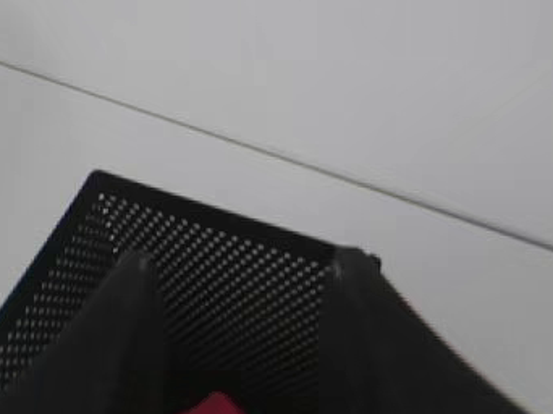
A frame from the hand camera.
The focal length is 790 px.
**Next: the spot at pixel <110, 343> or the spot at pixel <526, 130>, which is closer to the camera?**
The spot at pixel <110, 343> is closer to the camera.

**does the spot at pixel <181, 287> sit further than 10 centimetres away from the lens**
yes

**Tell me how far into the scene the spot at pixel <177, 380> sits, measured from the camera. In cm, please.**
Maybe 24.0 centimetres.

**The spot at pixel <372, 254> further away than the spot at pixel <396, 190>?**
no

**Range to the spot at pixel <13, 157> (cm)?**
It's roughly 32.8 centimetres from the lens.

**Any idea how far the spot at pixel <396, 190> is from the spot at pixel <110, 343> (cm)?**
23.7 centimetres

